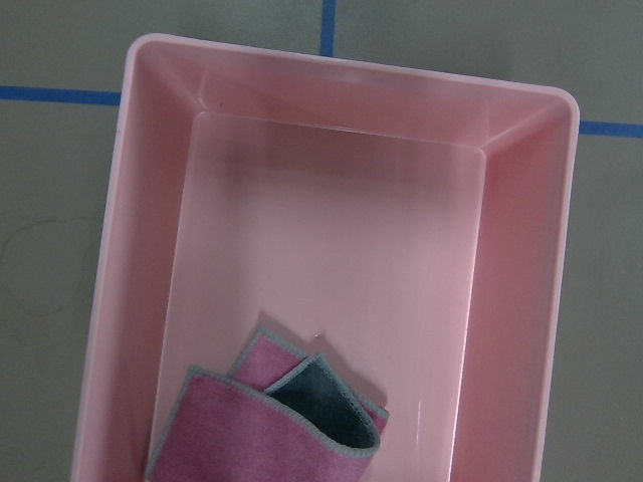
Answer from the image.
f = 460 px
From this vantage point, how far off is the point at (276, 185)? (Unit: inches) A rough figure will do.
14 inches

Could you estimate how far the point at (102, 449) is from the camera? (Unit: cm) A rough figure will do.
26 centimeters

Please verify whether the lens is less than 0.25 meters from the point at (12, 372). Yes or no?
no

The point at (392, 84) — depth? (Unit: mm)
267 millimeters

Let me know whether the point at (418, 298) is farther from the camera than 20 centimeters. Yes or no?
yes

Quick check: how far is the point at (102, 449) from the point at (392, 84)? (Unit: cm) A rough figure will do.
27 centimeters

